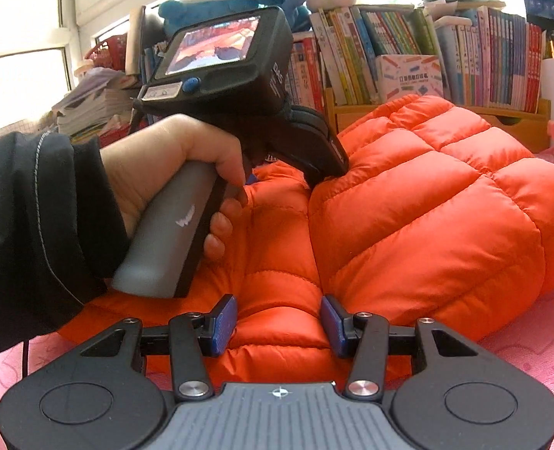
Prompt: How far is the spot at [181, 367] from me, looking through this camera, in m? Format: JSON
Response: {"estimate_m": 0.064}

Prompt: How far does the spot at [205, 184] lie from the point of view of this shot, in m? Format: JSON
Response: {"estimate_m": 0.142}

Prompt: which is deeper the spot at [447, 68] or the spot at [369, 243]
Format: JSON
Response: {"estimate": "spot at [447, 68]"}

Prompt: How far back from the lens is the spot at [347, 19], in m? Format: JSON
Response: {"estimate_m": 0.446}

